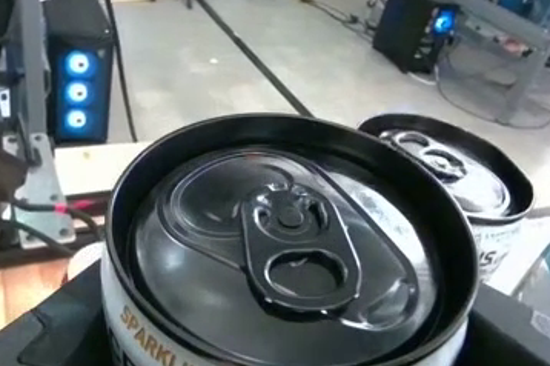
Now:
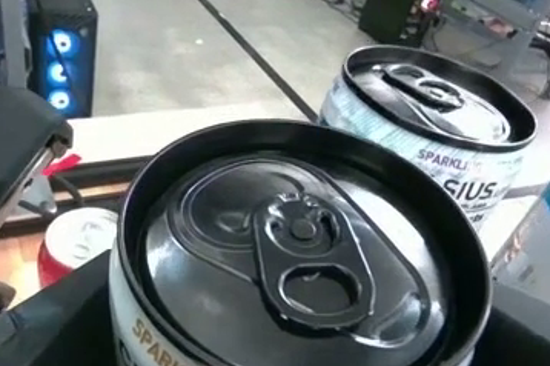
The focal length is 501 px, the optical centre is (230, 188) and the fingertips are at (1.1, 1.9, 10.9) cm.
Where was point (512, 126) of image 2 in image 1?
[511, 195]
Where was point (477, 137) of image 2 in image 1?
[477, 209]
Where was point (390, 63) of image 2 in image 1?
[398, 130]
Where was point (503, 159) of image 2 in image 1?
[501, 230]
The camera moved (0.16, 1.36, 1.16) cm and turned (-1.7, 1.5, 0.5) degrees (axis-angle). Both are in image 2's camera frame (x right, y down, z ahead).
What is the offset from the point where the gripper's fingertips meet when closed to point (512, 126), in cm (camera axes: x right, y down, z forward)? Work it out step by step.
Same point in image 1: (511, 195)
Lens distortion: small
Without the rotation = (511, 195) rotated by (1.7, -1.5, -0.5) degrees = (494, 178)
Shift in y = 178 - 126 = 52 px
Pixels from centre = 178 - 188 = -10 px
Depth = (focal length · move down - pixels from centre · move ahead) / shift = (501 · 1.36 - (-10) · 1.16) / 52 = (681.36 - (-11.6)) / 52 = 692.96 / 52 = 13.3 cm
Right of the camera = (x - centre x) · depth / focal length = (512 - 230) · 13.3 / 501 = 7.5 cm
Down from the camera = (y - centre y) · depth / focal length = (126 - 188) · 13.3 / 501 = -1.6 cm
Offset = (right, down, depth) - fingertips = (7.5, -1.6, 13.3) - (1.1, 1.9, 10.9) = (6.4, -3.5, 2.4) cm
Between the fingers? no
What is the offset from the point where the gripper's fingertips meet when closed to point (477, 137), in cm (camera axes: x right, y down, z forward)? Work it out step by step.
Same point in image 1: (477, 209)
Lens distortion: small
Without the rotation = (477, 209) rotated by (1.7, -1.5, -0.5) degrees = (461, 192)
Shift in y = 192 - 137 = 55 px
Pixels from centre = 192 - 188 = 4 px
Depth = (focal length · move down - pixels from centre · move ahead) / shift = (501 · 1.36 - 4 · 1.16) / 55 = (681.36 - 4.64) / 55 = 676.72 / 55 = 12.3 cm
Right of the camera = (x - centre x) · depth / focal length = (477 - 230) · 12.3 / 501 = 6.1 cm
Down from the camera = (y - centre y) · depth / focal length = (137 - 188) · 12.3 / 501 = -1.3 cm
Offset = (right, down, depth) - fingertips = (6.1, -1.3, 12.3) - (1.1, 1.9, 10.9) = (5.0, -3.2, 1.4) cm
Between the fingers? no
